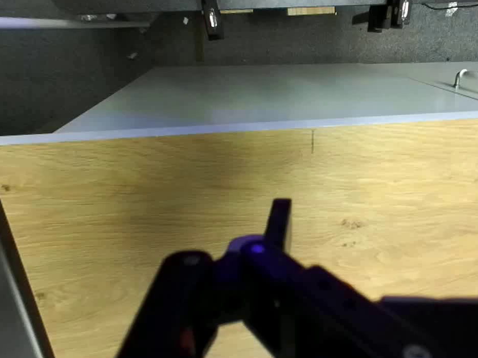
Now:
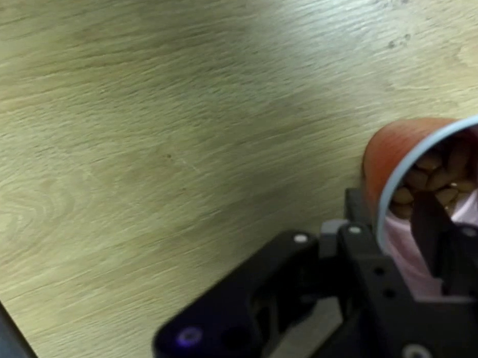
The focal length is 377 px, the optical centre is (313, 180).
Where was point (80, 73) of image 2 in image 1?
[161, 227]
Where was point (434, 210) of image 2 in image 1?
on the gripper
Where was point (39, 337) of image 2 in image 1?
out of view
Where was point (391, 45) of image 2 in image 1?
[344, 245]
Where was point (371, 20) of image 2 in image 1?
[338, 231]
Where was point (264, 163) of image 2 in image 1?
hidden
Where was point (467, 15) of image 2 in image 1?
[387, 238]
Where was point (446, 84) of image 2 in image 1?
[367, 267]
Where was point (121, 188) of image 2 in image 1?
hidden
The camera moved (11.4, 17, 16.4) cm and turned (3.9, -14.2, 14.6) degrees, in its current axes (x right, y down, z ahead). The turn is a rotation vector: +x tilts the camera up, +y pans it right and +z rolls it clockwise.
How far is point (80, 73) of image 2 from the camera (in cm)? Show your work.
Match in image 1: (161, 227)
Lens distortion: small
Corrected for the turn = (161, 227) rotated by (-3.9, 14.2, -14.6) degrees = (278, 273)
Disparity in y = 273 - 73 = 200 px
Pixels from centre = 273 - 180 = 93 px
Depth = (focal length * move down - pixels from centre * move ahead) / disparity = (377 * 17 - 93 * 16.4) / 200 = (6409 - 1525.2) / 200 = 4883.8 / 200 = 24.4 cm
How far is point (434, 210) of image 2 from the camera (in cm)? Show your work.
Match in image 1: it moves with the camera, so can't triangulate
Depth ≈ 14.9 cm
